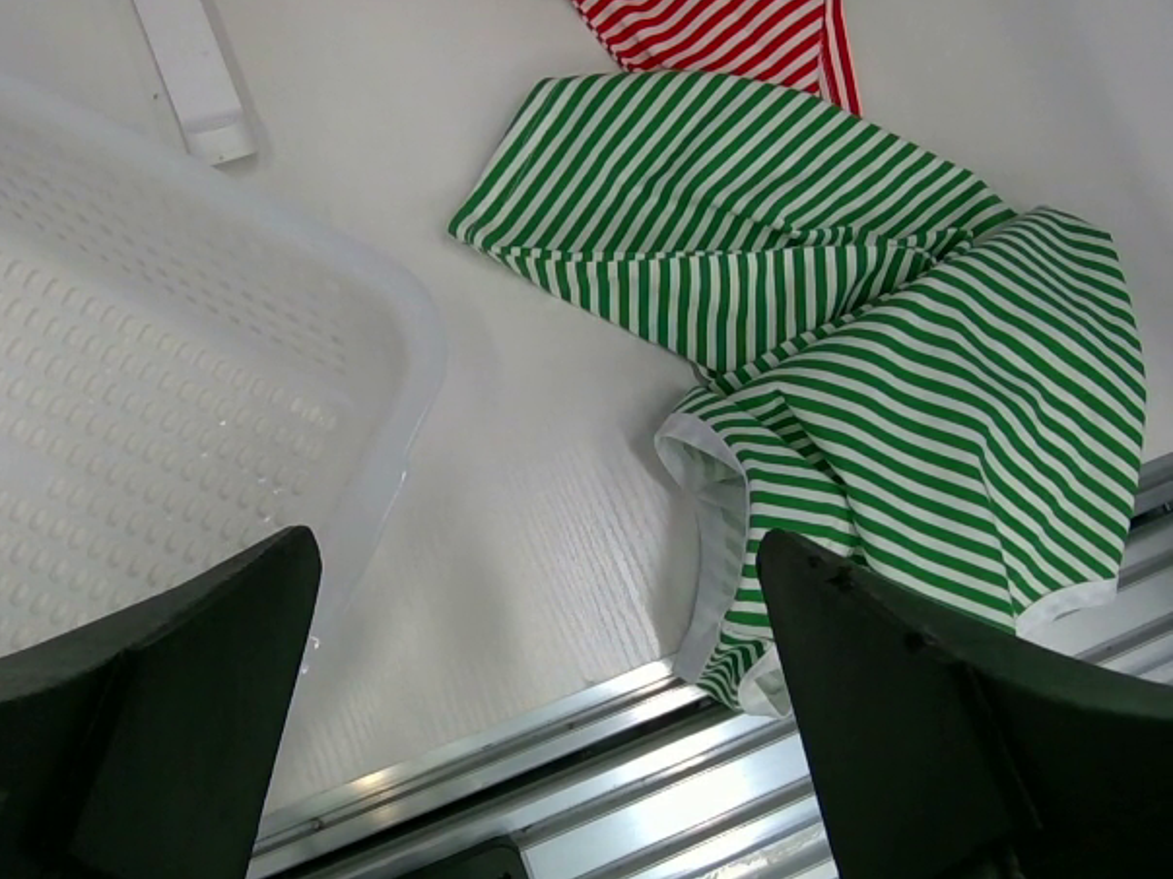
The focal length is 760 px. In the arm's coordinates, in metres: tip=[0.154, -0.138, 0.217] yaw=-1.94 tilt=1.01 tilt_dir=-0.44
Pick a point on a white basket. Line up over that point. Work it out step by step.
White basket: pixel (177, 371)
Spot straight below the gripper: (497, 560)
Gap right in the image ≈ -0.150 m
Gap up in the image ≈ 0.085 m
Image right, in the arm's axes = (cos(yaw), sin(yaw)) = (cos(-1.94), sin(-1.94)) = (-0.361, -0.933)
Image up, in the arm's axes = (-sin(yaw), cos(yaw)) = (0.933, -0.361)
Move = gap right × image right + gap up × image up = -0.150 × (-0.361, -0.933) + 0.085 × (0.933, -0.361) = (0.133, 0.109) m
Target = tip + move = (0.154, -0.138) + (0.133, 0.109) = (0.287, -0.029) m
Distance to move = √(0.133² + 0.109²) = 0.172 m
Lined up to begin with (within 0.02 m)? 0.172 ≥ 0.02, so no
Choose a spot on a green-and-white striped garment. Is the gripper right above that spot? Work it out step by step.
Green-and-white striped garment: pixel (915, 350)
Spot straight below the gripper: (497, 560)
Gap right in the image ≈ 0.176 m
Gap up in the image ≈ 0.091 m
Image right, in the arm's axes = (cos(yaw), sin(yaw)) = (cos(-1.94), sin(-1.94)) = (-0.361, -0.933)
Image up, in the arm's axes = (-sin(yaw), cos(yaw)) = (0.933, -0.361)
Move = gap right × image right + gap up × image up = 0.176 × (-0.361, -0.933) + 0.091 × (0.933, -0.361) = (0.021, -0.197) m
Target = tip + move = (0.154, -0.138) + (0.021, -0.197) = (0.175, -0.335) m
Distance to move = √(0.021² + (-0.197)²) = 0.198 m
Lined up (within 0.02 m)? 0.198 ≥ 0.02, so no
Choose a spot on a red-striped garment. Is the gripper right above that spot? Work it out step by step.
Red-striped garment: pixel (773, 32)
Spot straight below the gripper: (497, 560)
Gap right in the image ≈ 0.131 m
Gap up in the image ≈ 0.261 m
Image right, in the arm's axes = (cos(yaw), sin(yaw)) = (cos(-1.94), sin(-1.94)) = (-0.361, -0.933)
Image up, in the arm's axes = (-sin(yaw), cos(yaw)) = (0.933, -0.361)
Move = gap right × image right + gap up × image up = 0.131 × (-0.361, -0.933) + 0.261 × (0.933, -0.361) = (0.196, -0.216) m
Target = tip + move = (0.154, -0.138) + (0.196, -0.216) = (0.350, -0.354) m
Distance to move = √(0.196² + (-0.216)²) = 0.292 m
Lined up (within 0.02 m)? 0.292 ≥ 0.02, so no
